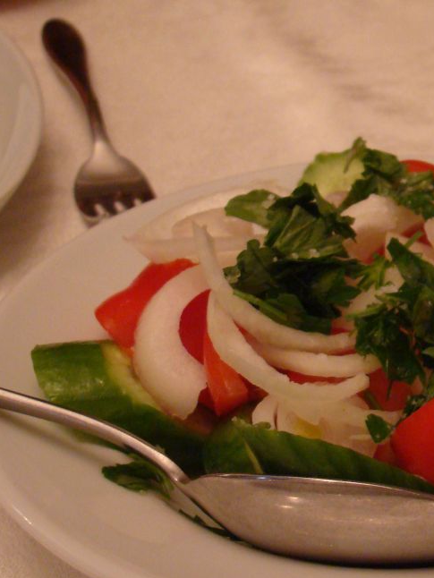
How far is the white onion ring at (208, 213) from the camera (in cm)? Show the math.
Edges: (131, 245), (284, 191)
Real span ≈ 4.6 cm
Span in pixels = √((284 − 131)² + (245 − 191)²) = 162 px
Focal length ≈ 1270 px
Depth = focal length × real span / span in pixels = 1270 × 4.6 / 162 = 36.1 cm
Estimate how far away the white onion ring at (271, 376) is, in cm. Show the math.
Edges: (207, 305), (365, 389)
Real span ≈ 4.4 cm
Span in pixels = √((365 − 207)² + (389 − 305)²) = 179 px
Depth = focal length × real span / span in pixels = 1270 × 4.4 / 179 = 31.2 cm
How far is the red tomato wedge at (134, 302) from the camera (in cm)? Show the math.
Edges: (185, 259), (117, 345)
Real span ≈ 3.0 cm
Span in pixels = √((185 − 117)² + (345 − 259)²) = 110 px
Depth = focal length × real span / span in pixels = 1270 × 3.0 / 110 = 34.6 cm
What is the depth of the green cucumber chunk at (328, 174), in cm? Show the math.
Edges: (351, 151), (319, 192)
Real span ≈ 1.6 cm
Span in pixels = √((351 − 319)² + (192 − 151)²) = 52 px
Depth = focal length × real span / span in pixels = 1270 × 1.6 / 52 = 39.1 cm
